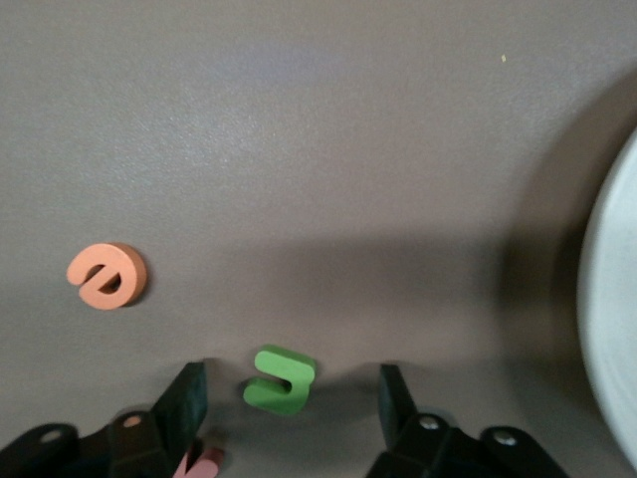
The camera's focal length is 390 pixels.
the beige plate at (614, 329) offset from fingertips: 114 millimeters to the right; 32 millimeters up; 27 millimeters back
